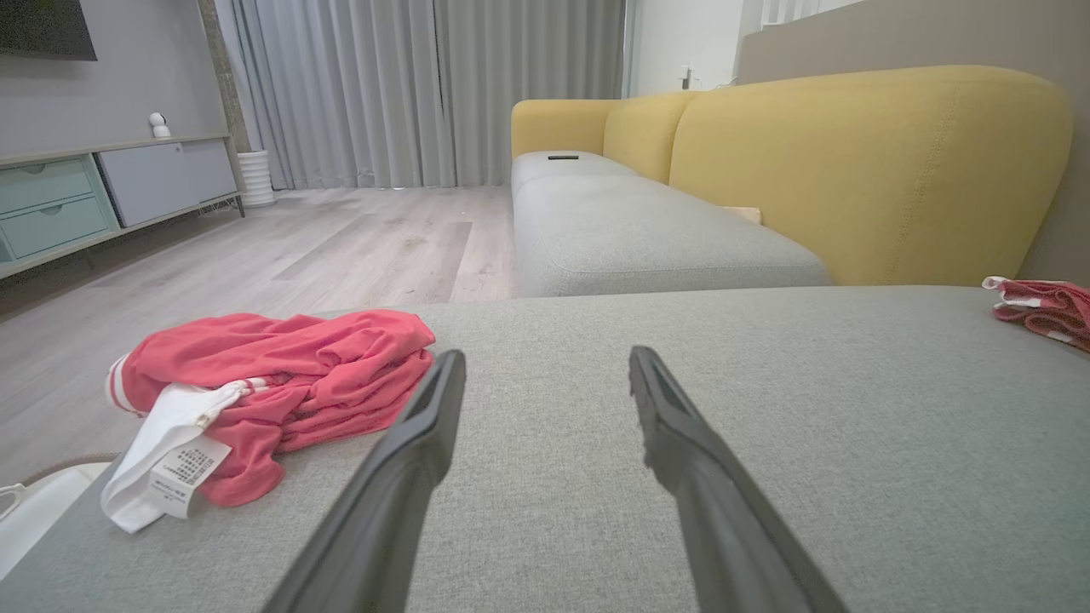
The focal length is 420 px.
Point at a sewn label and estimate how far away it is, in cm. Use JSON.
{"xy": [191, 461], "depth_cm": 23.3}
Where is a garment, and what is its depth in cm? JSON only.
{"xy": [342, 367], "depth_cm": 28.8}
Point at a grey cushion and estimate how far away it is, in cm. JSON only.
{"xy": [895, 407], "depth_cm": 30.4}
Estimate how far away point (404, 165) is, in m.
3.655
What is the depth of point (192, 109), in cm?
264.1
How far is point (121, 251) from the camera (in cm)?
199.7
